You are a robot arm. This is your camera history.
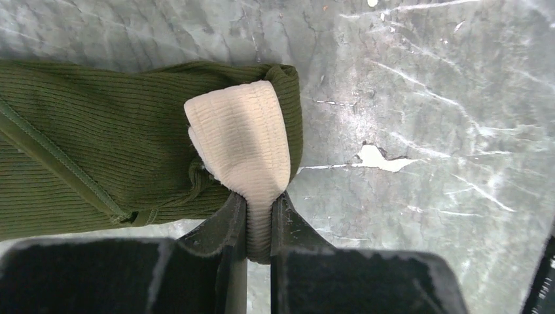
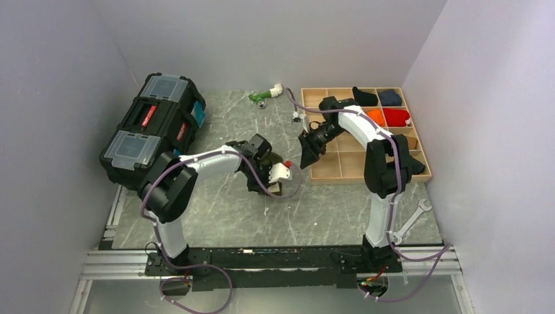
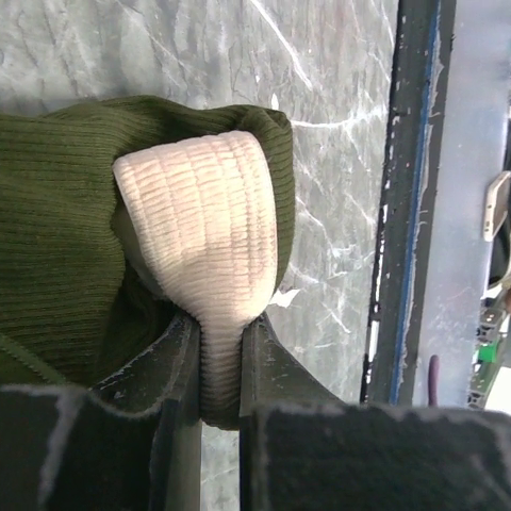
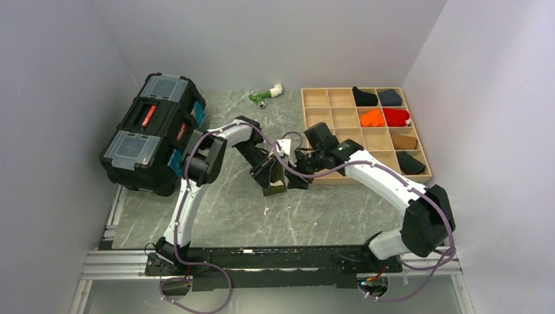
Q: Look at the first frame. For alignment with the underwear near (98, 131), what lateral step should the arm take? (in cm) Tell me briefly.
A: About 7.5 centimetres to the left, I think.
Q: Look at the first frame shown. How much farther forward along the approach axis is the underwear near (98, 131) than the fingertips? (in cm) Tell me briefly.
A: 0.9 centimetres ahead.
